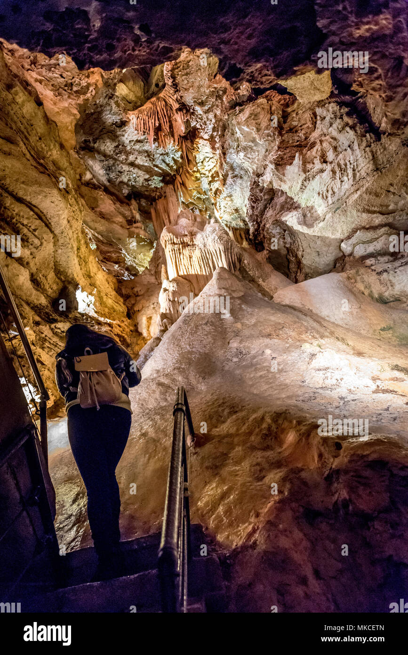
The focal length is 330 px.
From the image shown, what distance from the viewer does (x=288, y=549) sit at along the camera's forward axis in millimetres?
2205

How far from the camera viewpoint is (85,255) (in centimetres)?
1255

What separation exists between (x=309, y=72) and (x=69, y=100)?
686cm

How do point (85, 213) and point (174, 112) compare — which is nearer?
point (174, 112)

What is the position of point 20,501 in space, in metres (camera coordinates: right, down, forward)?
(-1.26, 1.20, 2.26)

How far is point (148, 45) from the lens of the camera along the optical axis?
4.13 meters

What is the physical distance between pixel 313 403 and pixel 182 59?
362 inches

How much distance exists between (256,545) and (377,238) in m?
8.49

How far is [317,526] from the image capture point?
228cm

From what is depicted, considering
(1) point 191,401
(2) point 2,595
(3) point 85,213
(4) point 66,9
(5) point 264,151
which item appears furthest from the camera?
(3) point 85,213

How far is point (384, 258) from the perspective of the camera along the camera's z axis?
8.71 metres

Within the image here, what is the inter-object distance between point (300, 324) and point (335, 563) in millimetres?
5255

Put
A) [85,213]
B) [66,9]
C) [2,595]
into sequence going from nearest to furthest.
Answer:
1. [2,595]
2. [66,9]
3. [85,213]

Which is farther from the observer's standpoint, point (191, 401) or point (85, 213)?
point (85, 213)

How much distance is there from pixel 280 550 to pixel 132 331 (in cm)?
1237

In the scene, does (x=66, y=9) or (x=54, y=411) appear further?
(x=54, y=411)

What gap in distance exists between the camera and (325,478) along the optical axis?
266cm

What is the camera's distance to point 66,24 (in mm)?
3795

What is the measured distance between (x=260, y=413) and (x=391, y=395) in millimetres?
1713

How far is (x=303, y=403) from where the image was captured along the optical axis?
4.16 metres

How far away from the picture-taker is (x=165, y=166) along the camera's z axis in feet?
40.4
